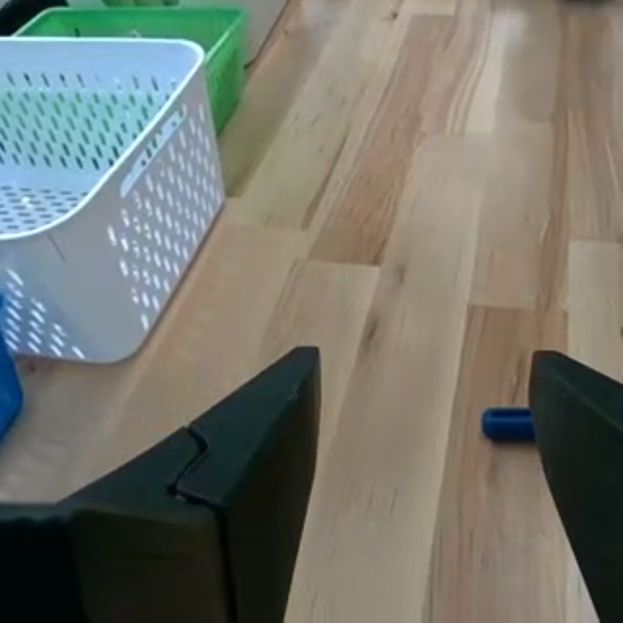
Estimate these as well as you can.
Q1. which direction should the robot hand go, and how much, to face the blue razor near (507,419) straight on
Use cm.
A1. 4.1 centimetres to the right, 7.5 centimetres down

Q2. how far ahead along the gripper direction is the blue razor near (507,419)
Use cm.
A2. about 10.8 centimetres

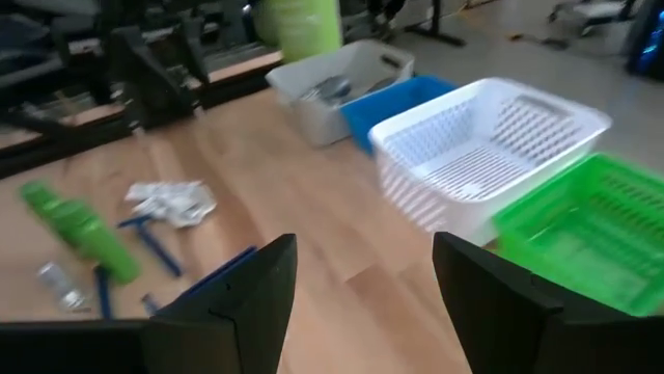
Q3. how far ahead along the gripper direction is the white bin near (478,144)
Use cm.
A3. about 34.2 centimetres

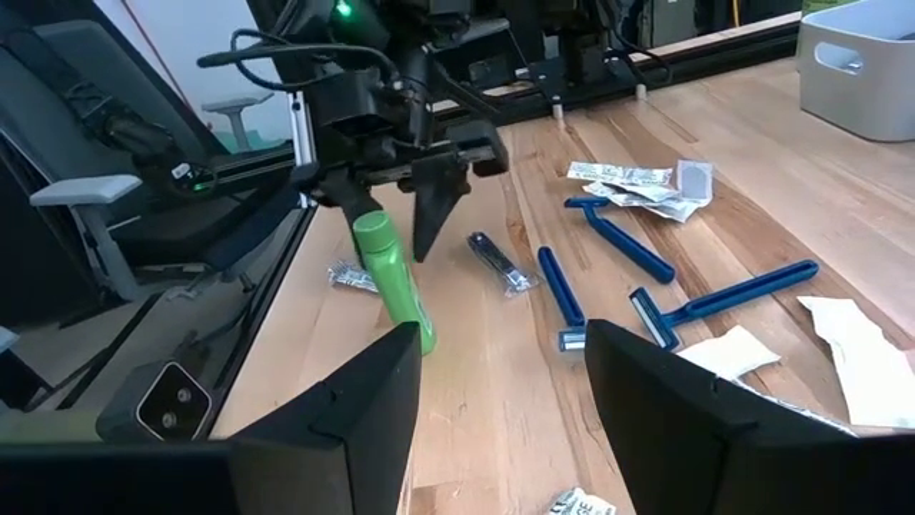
Q4. how far ahead along the gripper direction is the small green bottle near (373,226)
Use cm.
A4. about 14.7 centimetres

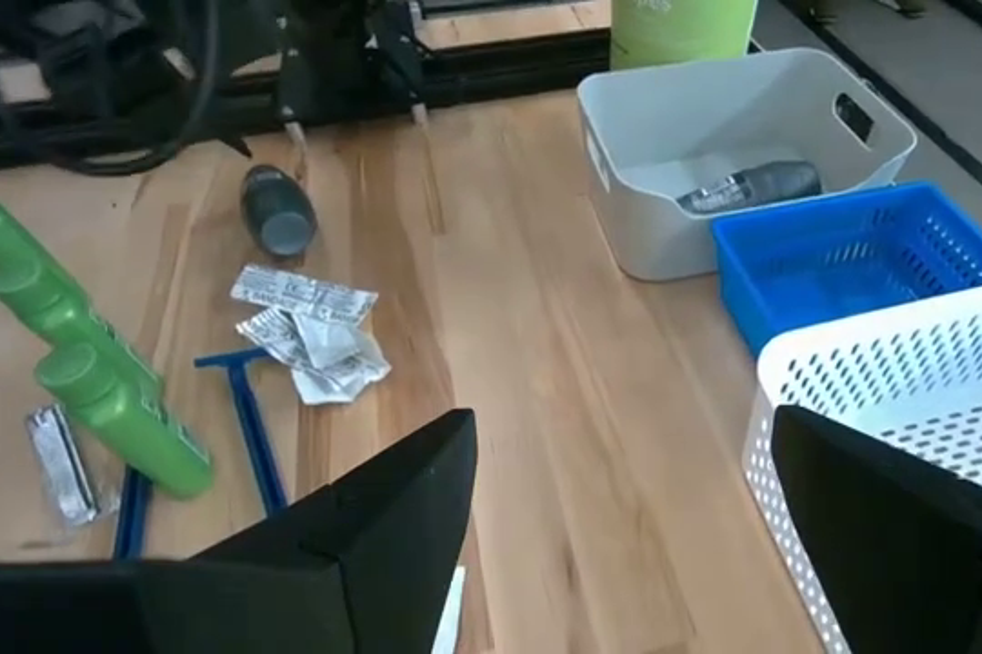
Q5. how far ahead along the gripper direction is the small green bottle near (108,406)
Use cm.
A5. about 12.1 centimetres

